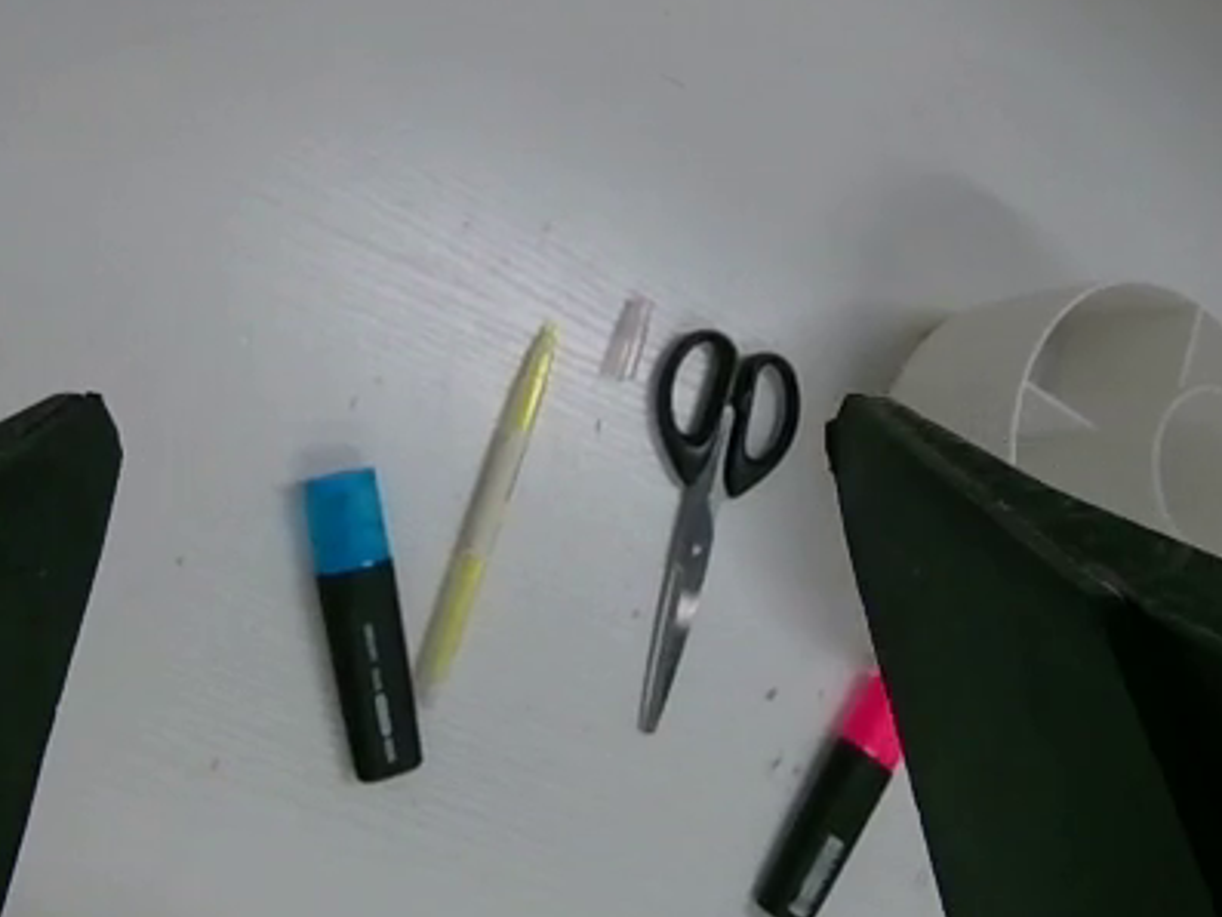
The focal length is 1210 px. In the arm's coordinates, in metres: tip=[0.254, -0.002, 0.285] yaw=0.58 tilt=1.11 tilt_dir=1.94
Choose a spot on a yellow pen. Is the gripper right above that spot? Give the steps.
Yellow pen: pixel (521, 410)
Going straight down, the gripper lands at: (176, 476)
Offset right in the image ≈ 0.125 m
Offset up in the image ≈ 0.025 m
Image right, in the arm's axes = (cos(yaw), sin(yaw)) = (cos(0.58), sin(0.58)) = (0.836, 0.548)
Image up, in the arm's axes = (-sin(yaw), cos(yaw)) = (-0.548, 0.836)
Move = offset right × image right + offset up × image up = 0.125 × (0.836, 0.548) + 0.025 × (-0.548, 0.836) = (0.091, 0.089) m
Goal = tip + move = (0.254, -0.002) + (0.091, 0.089) = (0.345, 0.087) m
Length of the move = √(0.091² + 0.089²) = 0.127 m
Lined up (within 0.02 m)? 0.127 ≥ 0.02, so no
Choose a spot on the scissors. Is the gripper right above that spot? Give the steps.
Scissors: pixel (734, 376)
Going straight down, the gripper lands at: (176, 476)
Offset right in the image ≈ 0.217 m
Offset up in the image ≈ 0.039 m
Image right, in the arm's axes = (cos(yaw), sin(yaw)) = (cos(0.58), sin(0.58)) = (0.836, 0.548)
Image up, in the arm's axes = (-sin(yaw), cos(yaw)) = (-0.548, 0.836)
Move = offset right × image right + offset up × image up = 0.217 × (0.836, 0.548) + 0.039 × (-0.548, 0.836) = (0.160, 0.152) m
Goal = tip + move = (0.254, -0.002) + (0.160, 0.152) = (0.414, 0.150) m
Length of the move = √(0.160² + 0.152²) = 0.221 m
Lined up (within 0.02 m)? 0.221 ≥ 0.02, so no
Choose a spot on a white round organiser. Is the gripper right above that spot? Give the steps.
White round organiser: pixel (1115, 392)
Going straight down, the gripper lands at: (176, 476)
Offset right in the image ≈ 0.341 m
Offset up in the image ≈ 0.030 m
Image right, in the arm's axes = (cos(yaw), sin(yaw)) = (cos(0.58), sin(0.58)) = (0.836, 0.548)
Image up, in the arm's axes = (-sin(yaw), cos(yaw)) = (-0.548, 0.836)
Move = offset right × image right + offset up × image up = 0.341 × (0.836, 0.548) + 0.030 × (-0.548, 0.836) = (0.269, 0.212) m
Goal = tip + move = (0.254, -0.002) + (0.269, 0.212) = (0.523, 0.210) m
Length of the move = √(0.269² + 0.212²) = 0.342 m
Lined up (within 0.02 m)? 0.342 ≥ 0.02, so no
